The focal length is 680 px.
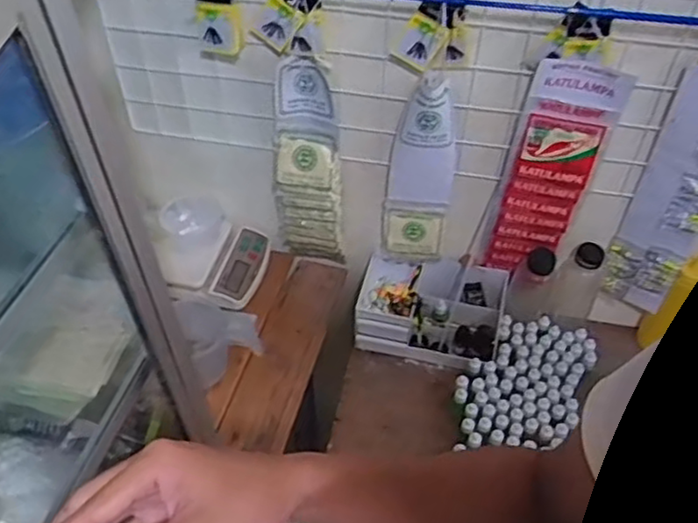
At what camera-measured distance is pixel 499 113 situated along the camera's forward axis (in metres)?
0.886

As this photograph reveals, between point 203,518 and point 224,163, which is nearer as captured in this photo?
point 203,518

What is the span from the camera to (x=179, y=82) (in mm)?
955

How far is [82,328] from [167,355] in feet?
0.282

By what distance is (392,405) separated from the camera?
1.018 meters

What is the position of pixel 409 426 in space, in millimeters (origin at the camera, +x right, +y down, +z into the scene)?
(89, 240, 990)

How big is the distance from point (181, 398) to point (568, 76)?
579mm

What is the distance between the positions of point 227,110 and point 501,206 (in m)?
0.416

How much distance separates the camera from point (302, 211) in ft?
3.363

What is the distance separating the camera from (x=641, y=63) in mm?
801

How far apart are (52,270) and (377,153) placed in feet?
1.594

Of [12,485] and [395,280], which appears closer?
[12,485]

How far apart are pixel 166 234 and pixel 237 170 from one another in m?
0.146

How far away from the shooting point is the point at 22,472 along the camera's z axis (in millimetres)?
716

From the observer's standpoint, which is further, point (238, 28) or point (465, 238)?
point (465, 238)

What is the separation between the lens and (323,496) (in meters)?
0.439

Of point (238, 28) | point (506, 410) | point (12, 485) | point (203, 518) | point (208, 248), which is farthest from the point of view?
point (208, 248)

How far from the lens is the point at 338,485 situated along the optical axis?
446 mm

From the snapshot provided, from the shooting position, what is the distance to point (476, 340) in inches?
41.39

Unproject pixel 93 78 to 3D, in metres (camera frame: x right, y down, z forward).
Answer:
(-0.366, -0.262, 0.969)

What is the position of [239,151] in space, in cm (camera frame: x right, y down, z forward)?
(-16.5, -16.6, 102.2)

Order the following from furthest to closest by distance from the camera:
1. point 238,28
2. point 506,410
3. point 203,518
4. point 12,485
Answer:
1. point 506,410
2. point 238,28
3. point 12,485
4. point 203,518

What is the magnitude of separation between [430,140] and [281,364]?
0.385 metres
